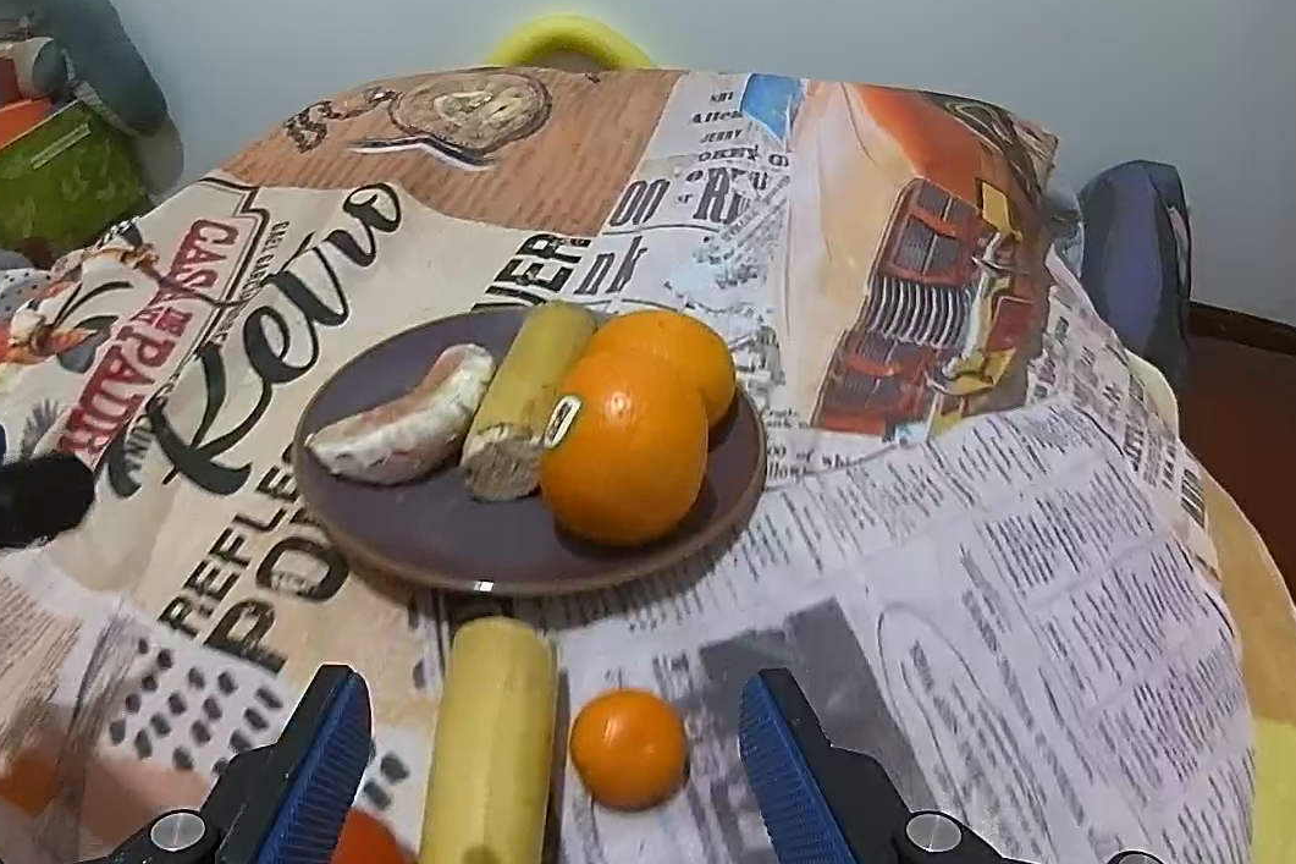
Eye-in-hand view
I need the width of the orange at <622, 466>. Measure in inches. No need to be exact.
2 inches
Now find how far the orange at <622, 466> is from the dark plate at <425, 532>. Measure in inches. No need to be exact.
3 inches
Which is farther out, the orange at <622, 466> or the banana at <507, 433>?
the banana
